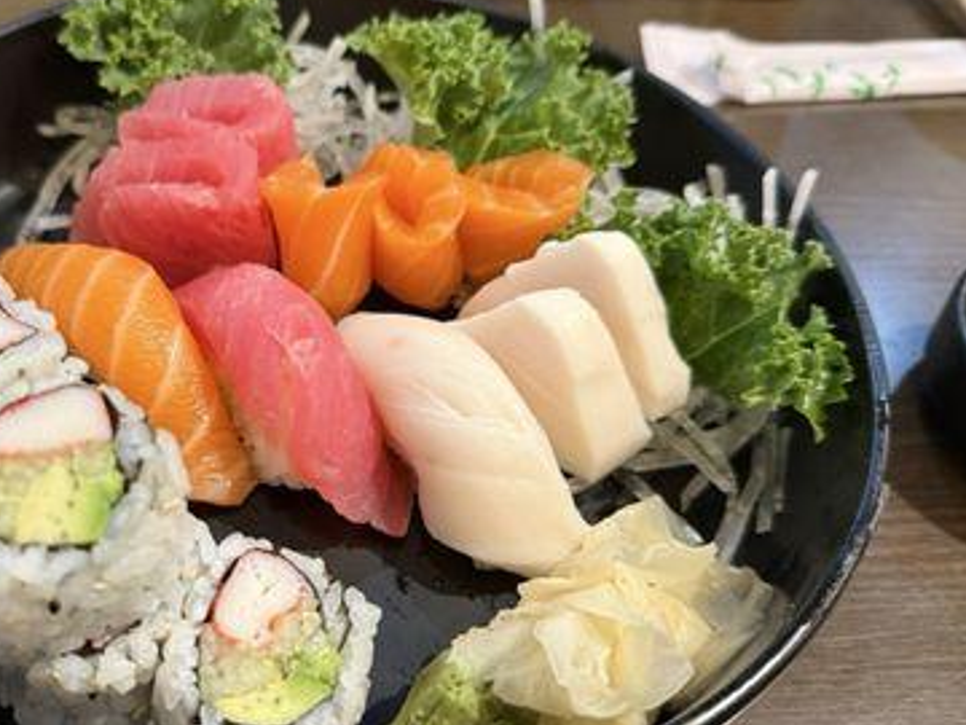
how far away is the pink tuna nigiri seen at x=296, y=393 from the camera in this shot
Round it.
Its depth is about 37 cm.
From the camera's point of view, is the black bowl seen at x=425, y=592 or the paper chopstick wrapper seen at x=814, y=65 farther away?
I'd go with the paper chopstick wrapper.
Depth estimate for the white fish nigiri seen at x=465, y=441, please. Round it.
Its depth is about 37 cm.
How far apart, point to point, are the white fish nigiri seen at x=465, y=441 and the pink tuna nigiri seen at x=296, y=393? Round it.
Straight line: 4 cm.
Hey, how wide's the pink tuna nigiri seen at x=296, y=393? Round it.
About 3 cm, judging by the image.
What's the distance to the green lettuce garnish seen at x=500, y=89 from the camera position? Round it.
43 cm, roughly.
